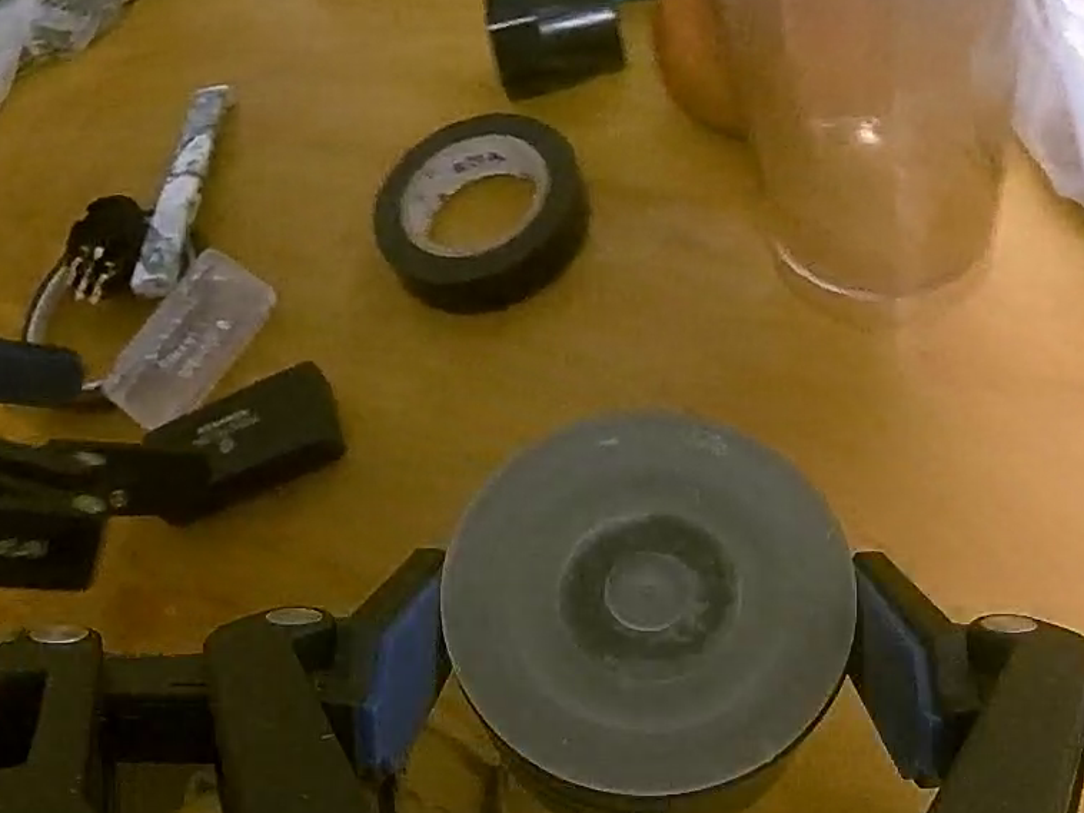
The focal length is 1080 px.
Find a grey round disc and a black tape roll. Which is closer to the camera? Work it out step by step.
Grey round disc: at (647, 586), depth ≈ 12.7 cm
Black tape roll: at (495, 275), depth ≈ 33.7 cm
Comparison: 12.7 < 33.7
Answer: grey round disc
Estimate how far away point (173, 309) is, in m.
0.354
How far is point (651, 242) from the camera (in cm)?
35.3
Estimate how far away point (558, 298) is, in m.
0.348
